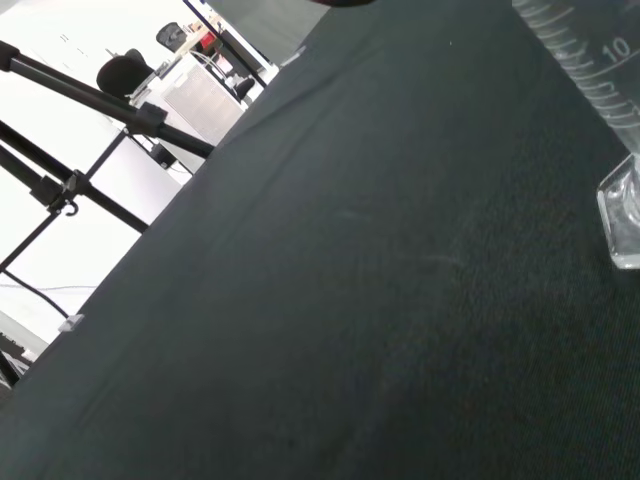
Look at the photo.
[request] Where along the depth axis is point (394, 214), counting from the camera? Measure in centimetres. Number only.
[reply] 27.2
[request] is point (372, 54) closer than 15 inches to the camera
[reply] No
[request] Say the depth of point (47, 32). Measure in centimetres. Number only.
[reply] 671.6
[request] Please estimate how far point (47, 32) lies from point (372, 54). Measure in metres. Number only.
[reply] 7.232
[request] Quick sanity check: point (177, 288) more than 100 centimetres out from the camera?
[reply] No
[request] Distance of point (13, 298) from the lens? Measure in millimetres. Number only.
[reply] 2645
